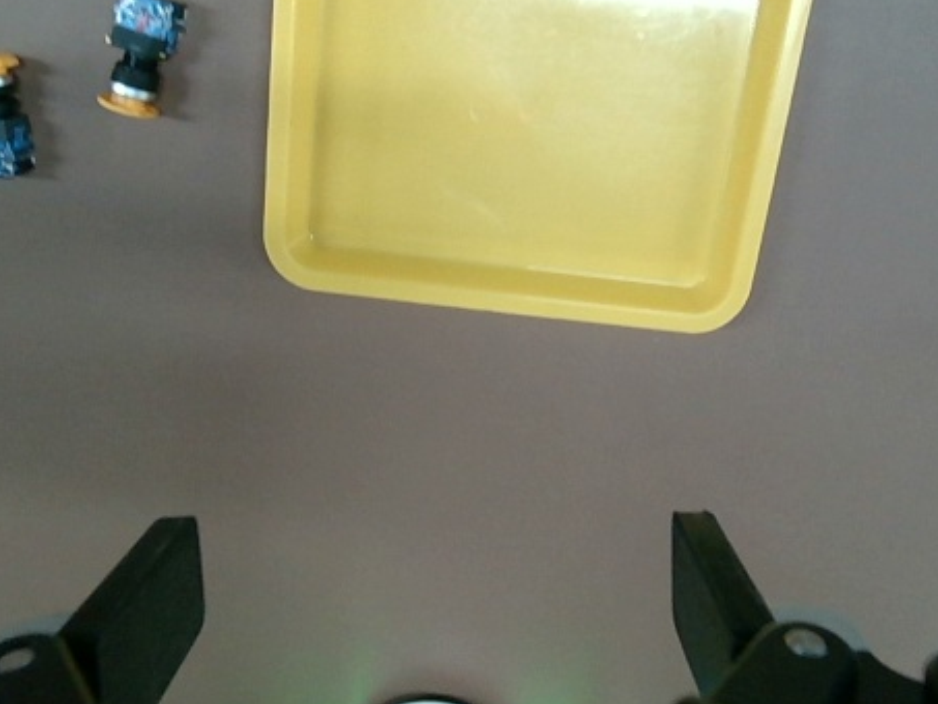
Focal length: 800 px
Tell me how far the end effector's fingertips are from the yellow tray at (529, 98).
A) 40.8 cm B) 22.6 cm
A

